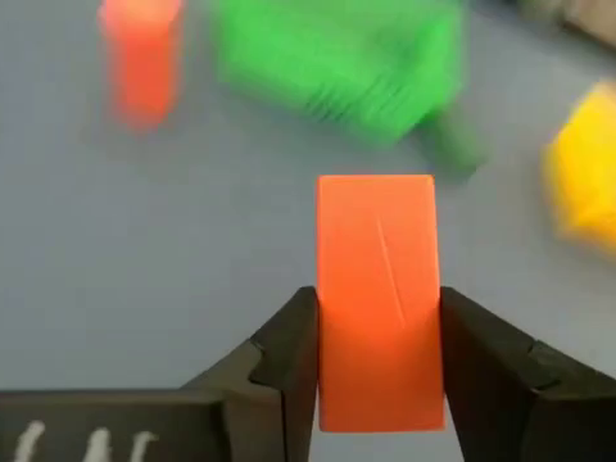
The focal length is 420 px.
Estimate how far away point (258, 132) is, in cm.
25.2
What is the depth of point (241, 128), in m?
0.25
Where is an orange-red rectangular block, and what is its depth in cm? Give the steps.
Position in the image: (379, 284)
Edges: (377, 176), (382, 432)
Span in the image = √((382 - 377)² + (432 - 176)²) = 256 px
Real span ≈ 5.7 cm
Distance = focal length · real span / span in the image = 420 · 5.7 / 256 = 9.4 cm
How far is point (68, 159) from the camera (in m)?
0.20
